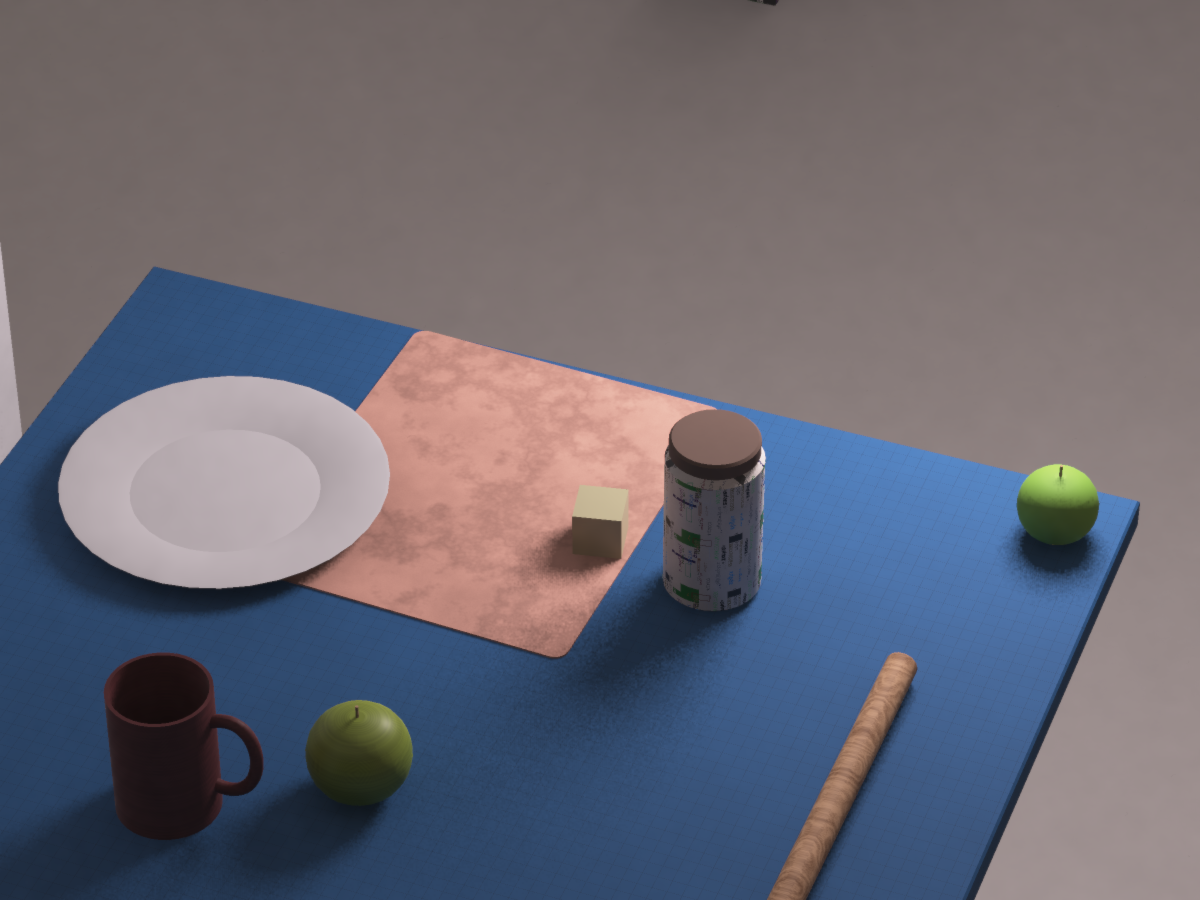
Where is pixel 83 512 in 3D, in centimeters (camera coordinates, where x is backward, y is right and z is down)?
(-325.3, -40.5, 4.9)

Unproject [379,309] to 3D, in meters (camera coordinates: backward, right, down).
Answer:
(-4.788, -0.255, -0.162)

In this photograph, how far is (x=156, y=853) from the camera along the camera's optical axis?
298.4 centimetres

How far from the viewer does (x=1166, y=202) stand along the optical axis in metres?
4.95

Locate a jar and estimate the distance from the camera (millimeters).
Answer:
(713,510), 3114 millimeters

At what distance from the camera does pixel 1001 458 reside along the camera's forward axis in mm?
4580

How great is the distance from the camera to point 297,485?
10.804 feet

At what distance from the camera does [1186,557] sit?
14.604 feet

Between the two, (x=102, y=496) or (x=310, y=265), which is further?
(x=310, y=265)

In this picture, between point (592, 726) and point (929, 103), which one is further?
point (929, 103)

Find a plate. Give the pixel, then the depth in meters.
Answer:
(224,482), 3.296 meters

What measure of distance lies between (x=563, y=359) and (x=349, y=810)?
5.717 feet

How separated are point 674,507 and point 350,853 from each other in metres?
0.37

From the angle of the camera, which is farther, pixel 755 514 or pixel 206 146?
pixel 206 146

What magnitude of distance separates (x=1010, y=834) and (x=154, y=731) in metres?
1.41

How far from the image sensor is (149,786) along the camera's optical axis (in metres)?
2.96

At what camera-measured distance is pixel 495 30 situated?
5234mm

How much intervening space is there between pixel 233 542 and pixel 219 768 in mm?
287

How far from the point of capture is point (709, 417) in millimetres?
3135
